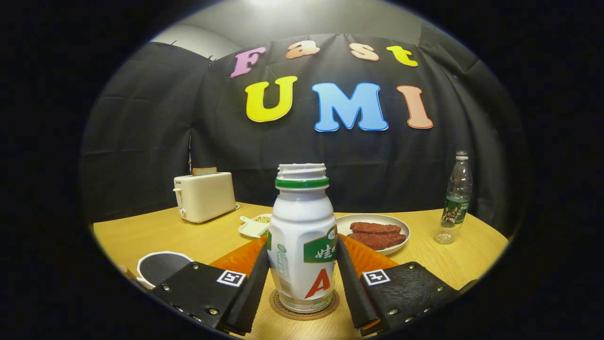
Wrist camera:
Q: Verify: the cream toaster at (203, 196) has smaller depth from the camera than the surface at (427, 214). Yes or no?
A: no
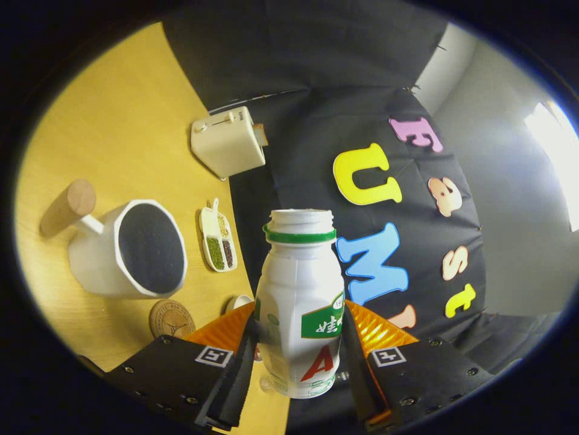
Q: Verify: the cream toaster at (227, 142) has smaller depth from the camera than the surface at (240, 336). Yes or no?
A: no
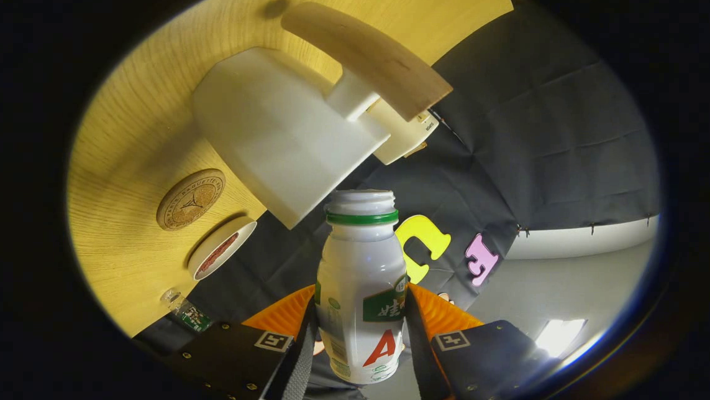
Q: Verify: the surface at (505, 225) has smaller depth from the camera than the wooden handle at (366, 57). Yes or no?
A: no
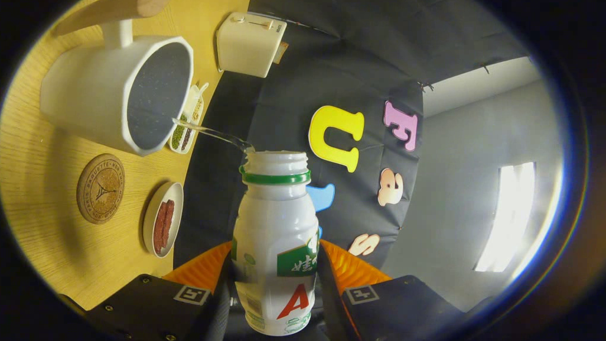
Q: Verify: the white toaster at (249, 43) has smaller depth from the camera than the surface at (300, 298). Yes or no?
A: no
